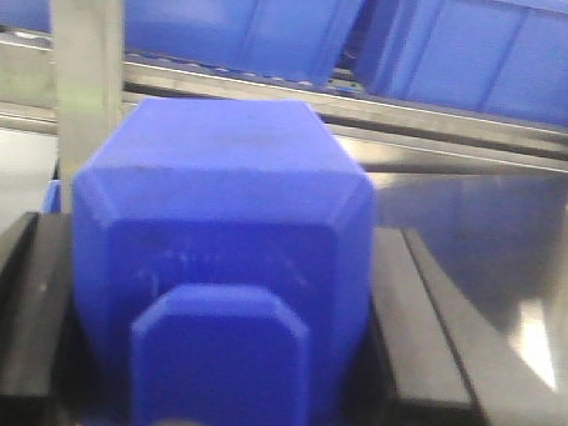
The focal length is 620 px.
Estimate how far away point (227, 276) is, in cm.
7.8
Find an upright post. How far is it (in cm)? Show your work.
Location: (86, 10)
Edge pixels: (51, 36), (122, 33)
Size in pixels = √((122 - 51)² + (36 - 33)²) = 71 px
Actual size ≈ 6.5 cm
Distance from the camera = focal length · actual size / size in pixels = 620 · 6.5 / 71 = 56.8 cm
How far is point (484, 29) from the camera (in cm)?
69.6
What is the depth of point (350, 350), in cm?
8.5
